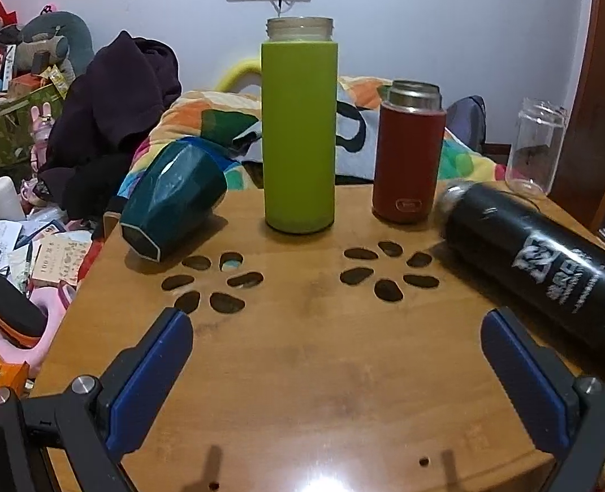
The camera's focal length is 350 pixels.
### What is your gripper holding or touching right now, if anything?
My gripper is open and isn't holding anything.

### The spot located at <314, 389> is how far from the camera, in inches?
about 7.0 inches

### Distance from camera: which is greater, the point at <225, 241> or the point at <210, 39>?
the point at <210, 39>

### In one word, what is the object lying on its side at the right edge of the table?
Bottle

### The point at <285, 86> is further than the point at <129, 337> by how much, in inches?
about 1.3 inches

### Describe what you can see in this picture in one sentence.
Two open gripper fingers frame a wooden table with flower-shaped cutouts, holding a tipped-over teal cup, a tall green bottle, a dark red flask, a black bottle on its side and a clear container, with a colourful bed and clutter behind.

